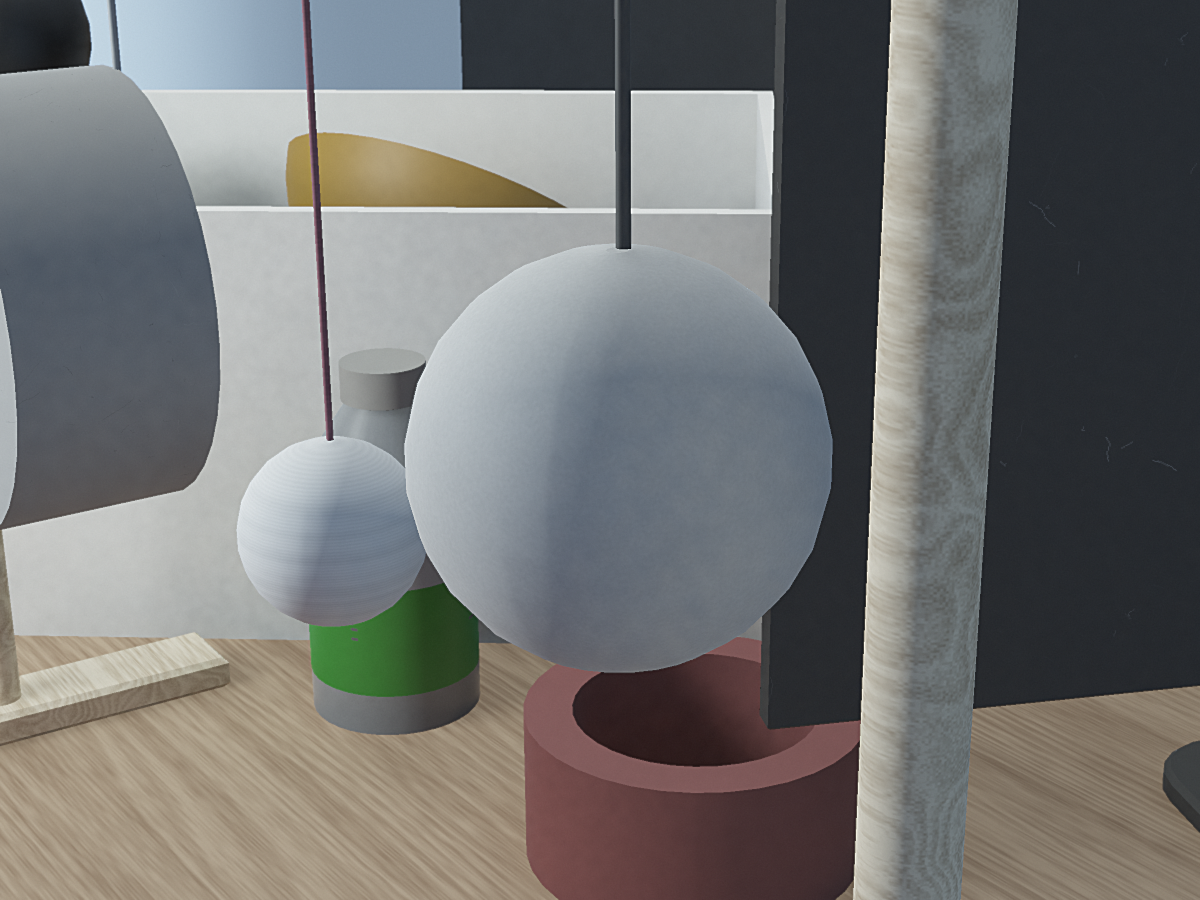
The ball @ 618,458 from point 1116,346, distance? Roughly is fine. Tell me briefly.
Close to 0.27m.
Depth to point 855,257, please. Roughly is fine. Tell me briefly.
Approximately 0.49m.
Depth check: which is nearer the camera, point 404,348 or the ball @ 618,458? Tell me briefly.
The ball @ 618,458 is nearer.
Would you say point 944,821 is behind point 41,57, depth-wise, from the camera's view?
no
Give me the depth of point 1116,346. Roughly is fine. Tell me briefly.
Point 1116,346 sits about 0.52m away.
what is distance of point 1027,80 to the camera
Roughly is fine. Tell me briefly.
It's roughly 0.49m from the lens.
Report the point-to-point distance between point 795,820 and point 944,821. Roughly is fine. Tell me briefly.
Estimated: 0.32m.
